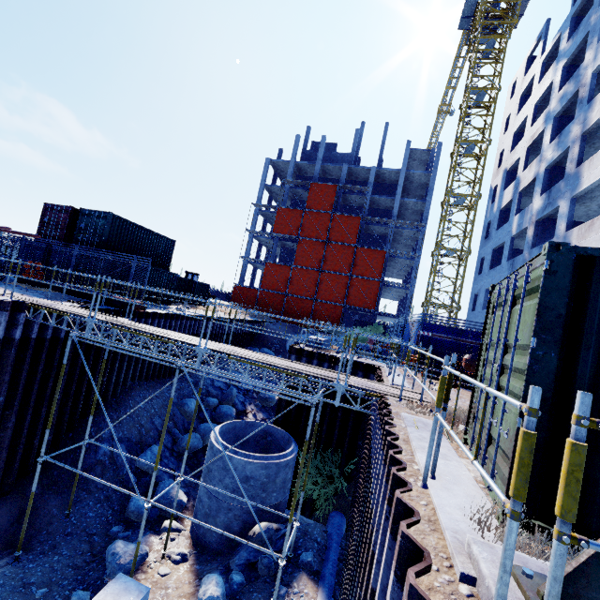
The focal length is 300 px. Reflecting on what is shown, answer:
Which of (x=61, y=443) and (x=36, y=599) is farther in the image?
(x=61, y=443)

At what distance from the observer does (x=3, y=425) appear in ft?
33.6

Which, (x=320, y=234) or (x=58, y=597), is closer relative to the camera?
(x=58, y=597)

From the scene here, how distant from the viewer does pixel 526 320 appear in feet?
10.4

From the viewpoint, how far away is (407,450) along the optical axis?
4203mm

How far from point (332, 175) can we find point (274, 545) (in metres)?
46.2

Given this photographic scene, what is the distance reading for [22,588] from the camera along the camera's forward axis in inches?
331

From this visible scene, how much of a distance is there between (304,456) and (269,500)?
4244mm

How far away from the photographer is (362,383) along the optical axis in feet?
26.0

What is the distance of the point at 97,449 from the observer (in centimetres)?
1277

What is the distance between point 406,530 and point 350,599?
430 centimetres

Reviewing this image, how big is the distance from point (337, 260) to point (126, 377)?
29679mm

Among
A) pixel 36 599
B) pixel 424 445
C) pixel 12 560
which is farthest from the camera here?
pixel 12 560

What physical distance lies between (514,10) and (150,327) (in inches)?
1642

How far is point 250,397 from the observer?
22250mm

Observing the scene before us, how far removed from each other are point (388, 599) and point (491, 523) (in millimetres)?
1055

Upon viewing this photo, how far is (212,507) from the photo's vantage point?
10188 mm

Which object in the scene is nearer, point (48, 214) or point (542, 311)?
point (542, 311)

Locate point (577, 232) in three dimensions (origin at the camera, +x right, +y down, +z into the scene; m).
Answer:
(15.56, -3.81, 16.80)

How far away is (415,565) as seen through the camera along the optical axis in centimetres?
201

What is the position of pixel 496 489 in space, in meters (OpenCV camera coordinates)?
(1.09, 1.05, 1.67)

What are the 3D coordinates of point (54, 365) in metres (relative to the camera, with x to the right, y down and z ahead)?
(-9.34, 2.48, 11.43)

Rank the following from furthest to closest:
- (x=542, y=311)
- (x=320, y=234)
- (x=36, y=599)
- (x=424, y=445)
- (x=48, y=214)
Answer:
1. (x=320, y=234)
2. (x=48, y=214)
3. (x=36, y=599)
4. (x=424, y=445)
5. (x=542, y=311)
